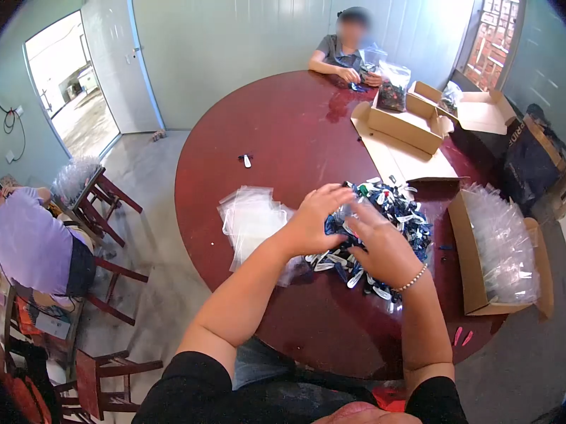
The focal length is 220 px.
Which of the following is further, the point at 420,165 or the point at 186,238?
the point at 420,165

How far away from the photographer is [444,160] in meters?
0.614

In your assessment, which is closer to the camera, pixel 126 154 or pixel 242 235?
pixel 242 235

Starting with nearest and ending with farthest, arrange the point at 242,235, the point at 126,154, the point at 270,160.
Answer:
1. the point at 242,235
2. the point at 270,160
3. the point at 126,154

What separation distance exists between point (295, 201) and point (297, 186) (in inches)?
1.92

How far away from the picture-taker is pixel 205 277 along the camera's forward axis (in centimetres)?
40.1

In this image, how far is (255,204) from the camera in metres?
0.496

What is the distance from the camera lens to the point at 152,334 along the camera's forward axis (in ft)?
3.324

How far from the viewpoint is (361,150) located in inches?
24.73

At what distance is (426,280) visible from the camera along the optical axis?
248 mm

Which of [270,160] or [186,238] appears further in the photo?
[270,160]

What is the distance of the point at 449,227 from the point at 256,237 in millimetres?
509

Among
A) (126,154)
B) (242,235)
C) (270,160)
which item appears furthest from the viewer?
(126,154)

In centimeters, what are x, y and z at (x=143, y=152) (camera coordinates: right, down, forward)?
(-150.9, -64.4, 193.8)

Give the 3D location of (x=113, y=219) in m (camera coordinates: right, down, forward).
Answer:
(-1.500, 0.064, 1.490)

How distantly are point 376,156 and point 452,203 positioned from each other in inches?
10.78

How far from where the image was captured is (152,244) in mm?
1369

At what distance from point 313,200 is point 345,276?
0.166 metres

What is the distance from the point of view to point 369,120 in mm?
684

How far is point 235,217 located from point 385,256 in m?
0.323

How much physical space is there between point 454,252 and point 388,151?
0.383 meters

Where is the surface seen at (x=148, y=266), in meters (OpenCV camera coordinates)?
(-0.910, 0.365, 1.235)

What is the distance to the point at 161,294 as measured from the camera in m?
1.174
